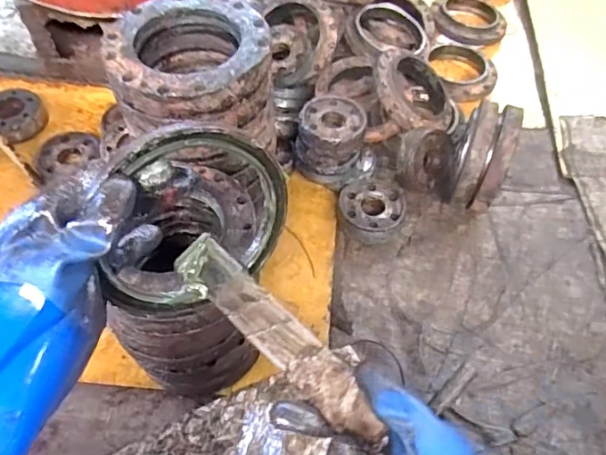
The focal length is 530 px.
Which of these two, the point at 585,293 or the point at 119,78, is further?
the point at 585,293

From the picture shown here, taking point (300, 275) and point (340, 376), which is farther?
point (300, 275)

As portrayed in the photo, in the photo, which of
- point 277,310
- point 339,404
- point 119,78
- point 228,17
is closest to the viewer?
point 339,404

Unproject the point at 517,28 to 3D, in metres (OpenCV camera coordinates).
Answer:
(0.553, -0.511, 1.378)

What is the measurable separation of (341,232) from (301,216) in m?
0.080

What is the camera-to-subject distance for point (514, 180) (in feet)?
3.603

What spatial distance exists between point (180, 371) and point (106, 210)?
0.438 metres

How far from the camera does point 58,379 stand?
32.4 centimetres

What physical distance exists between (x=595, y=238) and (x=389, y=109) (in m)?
0.453

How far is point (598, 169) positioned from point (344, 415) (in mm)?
963

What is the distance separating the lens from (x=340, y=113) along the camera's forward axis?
998mm

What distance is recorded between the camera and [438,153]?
3.392ft

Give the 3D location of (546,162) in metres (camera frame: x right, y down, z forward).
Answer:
(0.507, -0.134, 1.112)

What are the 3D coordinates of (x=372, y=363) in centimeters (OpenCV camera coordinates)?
(4.6, 9.1, 35.8)

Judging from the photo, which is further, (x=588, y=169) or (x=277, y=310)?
(x=588, y=169)

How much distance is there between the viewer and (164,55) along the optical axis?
722 mm

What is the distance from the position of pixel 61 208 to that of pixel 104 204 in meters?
0.039

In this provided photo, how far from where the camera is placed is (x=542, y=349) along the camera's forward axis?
2.802ft

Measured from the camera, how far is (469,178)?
915 millimetres

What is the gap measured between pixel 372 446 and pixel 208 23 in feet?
1.849

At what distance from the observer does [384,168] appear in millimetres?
1078

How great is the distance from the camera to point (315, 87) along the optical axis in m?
1.081

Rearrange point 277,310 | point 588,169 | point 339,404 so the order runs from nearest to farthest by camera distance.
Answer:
point 339,404
point 277,310
point 588,169
